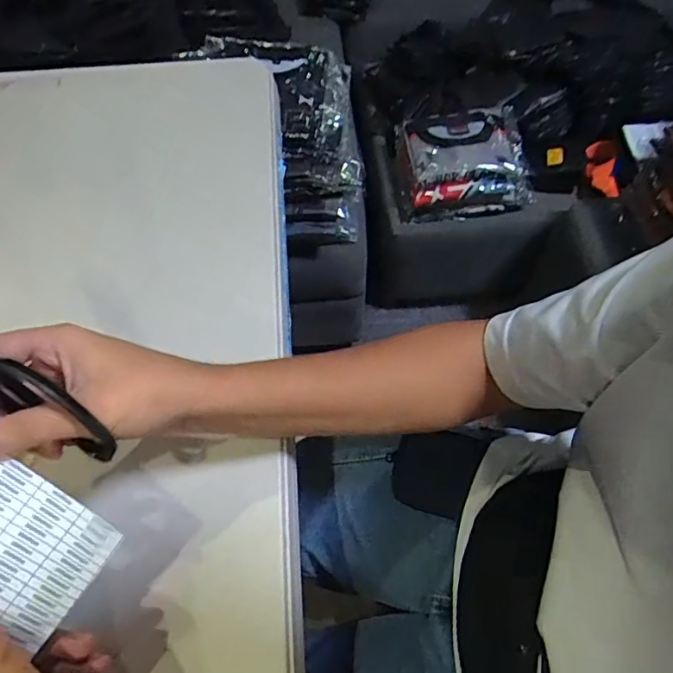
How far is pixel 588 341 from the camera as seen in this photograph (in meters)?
0.367

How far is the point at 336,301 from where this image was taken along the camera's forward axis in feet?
3.628

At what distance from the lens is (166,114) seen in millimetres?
592

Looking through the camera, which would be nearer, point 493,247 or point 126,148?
point 126,148

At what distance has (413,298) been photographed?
4.305 feet

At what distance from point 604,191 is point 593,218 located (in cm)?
25.4

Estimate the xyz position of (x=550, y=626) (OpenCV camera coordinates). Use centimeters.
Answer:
(15.1, 20.4, 37.8)

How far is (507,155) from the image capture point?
3.596 ft

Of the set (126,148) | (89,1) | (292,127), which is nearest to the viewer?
(126,148)

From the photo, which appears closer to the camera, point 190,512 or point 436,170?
point 190,512

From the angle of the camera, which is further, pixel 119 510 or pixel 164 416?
pixel 119 510

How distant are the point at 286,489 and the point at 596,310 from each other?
10.36 inches

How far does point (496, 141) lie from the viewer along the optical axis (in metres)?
1.076

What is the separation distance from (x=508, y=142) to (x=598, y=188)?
242 mm

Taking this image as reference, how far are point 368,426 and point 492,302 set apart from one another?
102.6 cm

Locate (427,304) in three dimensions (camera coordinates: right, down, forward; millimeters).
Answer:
(225, -80, 1332)

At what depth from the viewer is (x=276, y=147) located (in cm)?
63.2

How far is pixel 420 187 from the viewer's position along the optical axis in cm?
106.9

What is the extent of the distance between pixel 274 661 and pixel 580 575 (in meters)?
0.226

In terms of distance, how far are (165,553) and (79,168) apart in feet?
1.310

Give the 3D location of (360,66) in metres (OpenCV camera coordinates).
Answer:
(0.064, -0.731, 1.458)

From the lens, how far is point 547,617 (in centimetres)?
38.3

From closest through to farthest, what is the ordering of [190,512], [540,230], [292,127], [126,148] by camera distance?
[190,512] → [126,148] → [292,127] → [540,230]
